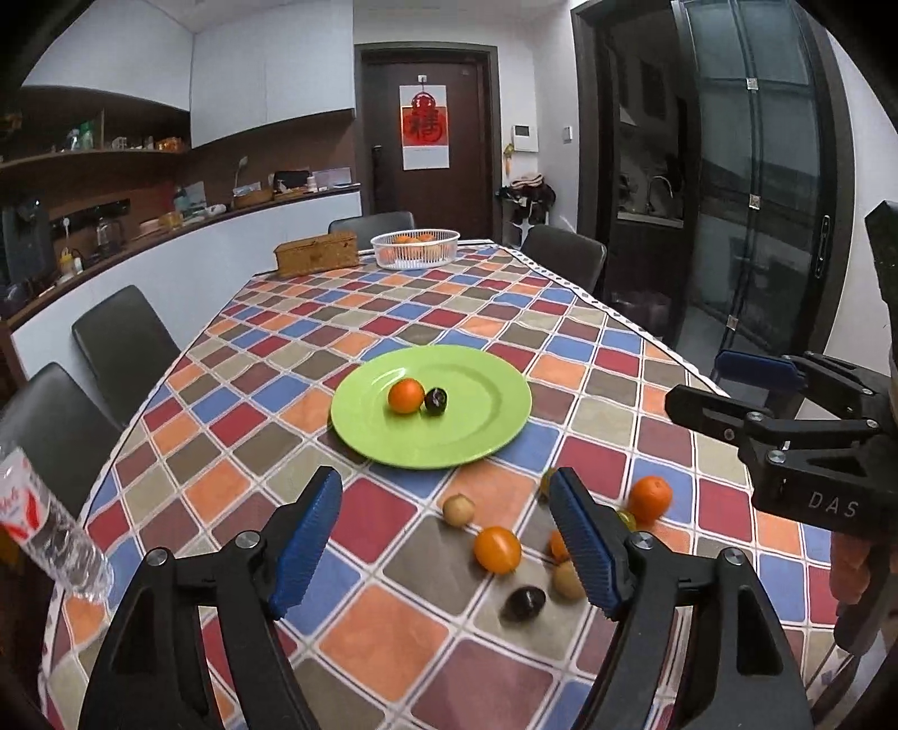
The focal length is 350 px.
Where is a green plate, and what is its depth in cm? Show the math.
Location: (488, 404)
Edges: (330, 412), (531, 402)
Size in pixels = √((531 - 330)² + (412 - 402)²) = 201 px
True size ≈ 21.6 cm
Depth = focal length · true size / size in pixels = 350 · 21.6 / 201 = 37.6 cm
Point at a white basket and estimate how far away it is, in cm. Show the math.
Location: (438, 252)
Edges: (374, 252), (457, 245)
Size in pixels = √((457 - 374)² + (252 - 245)²) = 83 px
True size ≈ 23.2 cm
Depth = focal length · true size / size in pixels = 350 · 23.2 / 83 = 97.8 cm
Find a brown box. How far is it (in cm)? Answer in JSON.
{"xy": [325, 252], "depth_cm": 93.5}
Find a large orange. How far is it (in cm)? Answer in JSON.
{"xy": [497, 548], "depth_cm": 21.5}
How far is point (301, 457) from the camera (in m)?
0.33
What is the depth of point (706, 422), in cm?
11.2
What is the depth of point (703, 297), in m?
1.15
